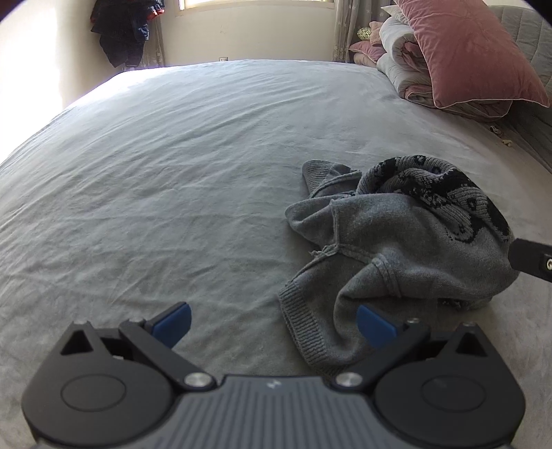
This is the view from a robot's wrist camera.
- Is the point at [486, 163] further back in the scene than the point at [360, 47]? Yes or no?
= No
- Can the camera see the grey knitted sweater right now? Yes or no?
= Yes
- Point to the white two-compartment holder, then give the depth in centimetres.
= Not in the image
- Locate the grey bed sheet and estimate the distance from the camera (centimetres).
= [179, 166], 37 cm
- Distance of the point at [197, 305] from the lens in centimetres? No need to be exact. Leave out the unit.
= 22
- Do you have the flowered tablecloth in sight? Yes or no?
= No
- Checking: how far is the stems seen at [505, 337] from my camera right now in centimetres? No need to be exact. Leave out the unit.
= Not in this picture
